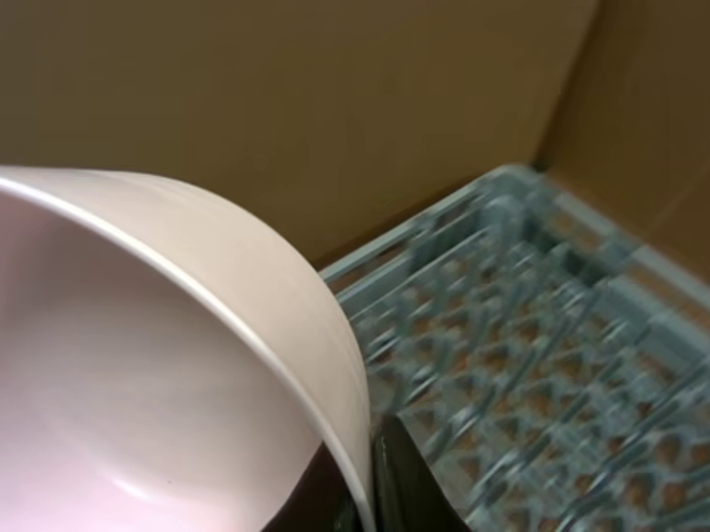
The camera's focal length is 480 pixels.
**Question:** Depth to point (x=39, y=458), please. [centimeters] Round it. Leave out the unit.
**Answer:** 14

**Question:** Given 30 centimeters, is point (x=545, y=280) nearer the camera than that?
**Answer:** No

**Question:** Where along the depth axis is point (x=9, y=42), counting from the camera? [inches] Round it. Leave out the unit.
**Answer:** 9

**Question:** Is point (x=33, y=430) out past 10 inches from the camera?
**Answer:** No

